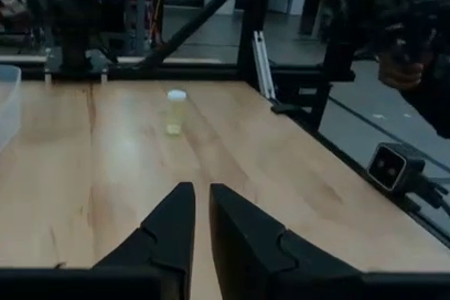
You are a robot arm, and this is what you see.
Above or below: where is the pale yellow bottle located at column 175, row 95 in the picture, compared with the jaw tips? The pale yellow bottle located at column 175, row 95 appears above the jaw tips in the picture.
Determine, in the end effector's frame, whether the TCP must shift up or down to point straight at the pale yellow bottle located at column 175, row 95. To aim directly at the pale yellow bottle located at column 175, row 95, the end effector must shift, in its own frame, down.
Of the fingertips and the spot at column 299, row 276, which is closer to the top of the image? The fingertips are nearer the top of the image than the spot at column 299, row 276.
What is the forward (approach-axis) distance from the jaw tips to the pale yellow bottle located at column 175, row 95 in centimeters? The pale yellow bottle located at column 175, row 95 is 39.4 centimeters ahead.
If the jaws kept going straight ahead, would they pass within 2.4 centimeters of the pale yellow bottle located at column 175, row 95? No
